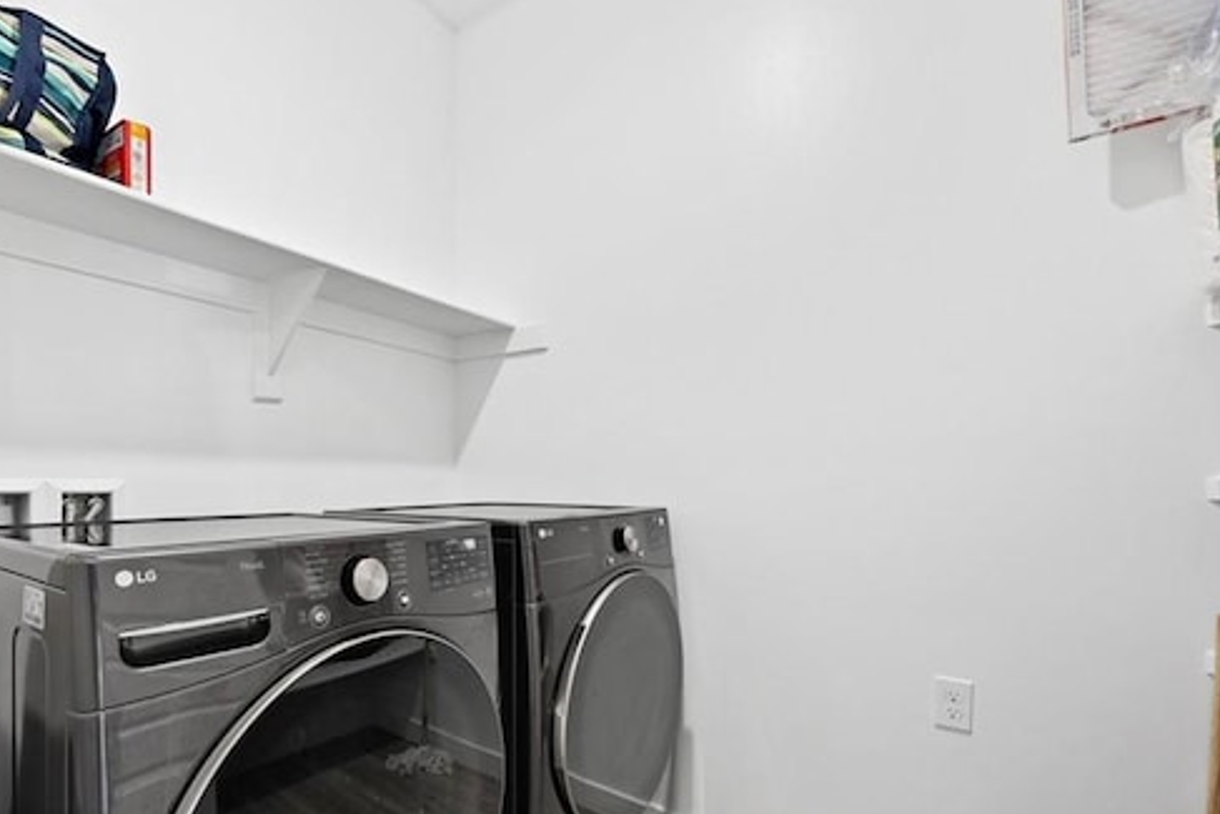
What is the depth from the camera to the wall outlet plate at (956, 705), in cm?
145.9
